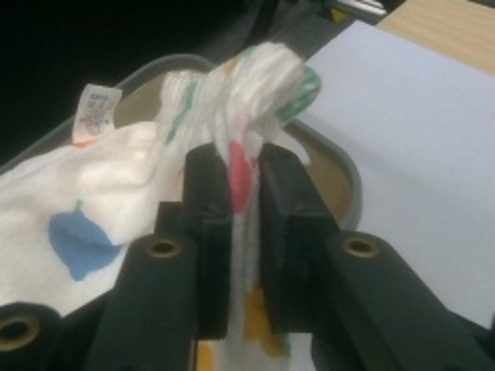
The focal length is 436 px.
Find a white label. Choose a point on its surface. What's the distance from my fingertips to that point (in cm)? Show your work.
Where the fingertips would meet: pixel (233, 172), depth ≈ 11.2 cm
White label: pixel (98, 112), depth ≈ 18.1 cm
Ahead = object depth − fingertip depth = 18.1 − 11.2 = 6.9 cm
Right of the fingertips ≈ -5.0 cm
Down from the fingertips ≈ -2.1 cm
Total distance = √(ahead² + right² + down²) = √(6.9² + (-5.0)² + (-2.1)²) = 8.8 cm
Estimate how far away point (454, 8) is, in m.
0.423
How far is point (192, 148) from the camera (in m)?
0.116
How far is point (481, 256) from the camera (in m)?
0.261
